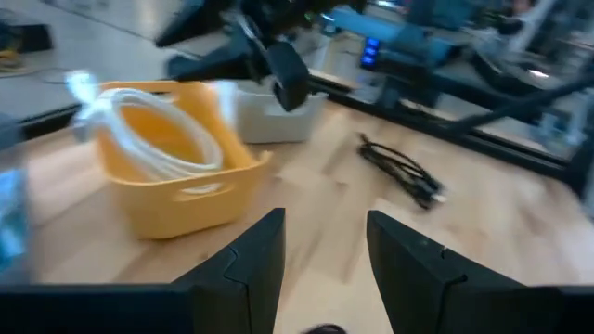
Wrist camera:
depth of pixel (390, 255)
Roughly is fine. Tell me briefly.
Answer: 8 cm from the camera.
Estimate how far from the lens pixel (522, 143) is. Roughly is fine. Tell me briefly.
Answer: Somewhere near 63 cm.
What is the Euclidean distance between pixel (407, 57) and pixel (131, 33)? Roughly is fine. Tell me briefly.
Answer: Best guess: 400 cm.
So how far away from us is pixel (407, 57) in this picture? Roughly is fine. Answer in a sentence.
Answer: It's about 56 cm away.
